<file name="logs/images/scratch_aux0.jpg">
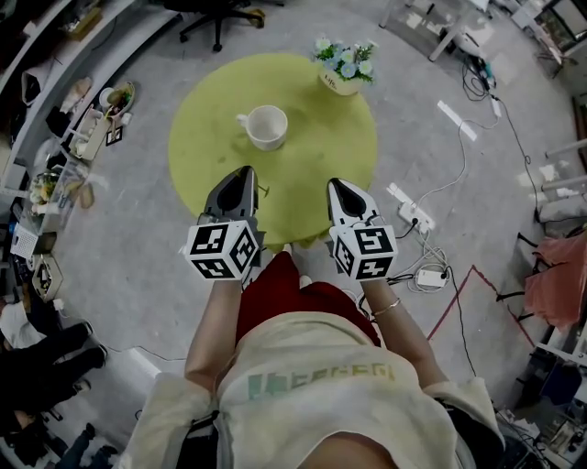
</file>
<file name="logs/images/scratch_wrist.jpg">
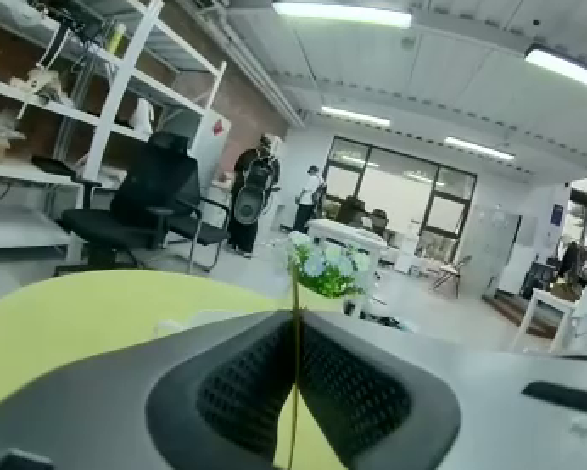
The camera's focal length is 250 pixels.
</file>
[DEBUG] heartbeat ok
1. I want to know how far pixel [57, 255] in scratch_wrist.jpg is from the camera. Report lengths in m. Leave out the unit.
1.62
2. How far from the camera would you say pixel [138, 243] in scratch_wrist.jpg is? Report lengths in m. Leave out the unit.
1.41
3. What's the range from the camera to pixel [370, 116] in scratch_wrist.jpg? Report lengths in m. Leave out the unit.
4.42
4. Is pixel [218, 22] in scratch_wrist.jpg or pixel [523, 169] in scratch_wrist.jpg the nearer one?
pixel [218, 22] in scratch_wrist.jpg
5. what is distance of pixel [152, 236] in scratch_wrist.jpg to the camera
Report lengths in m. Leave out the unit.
1.48
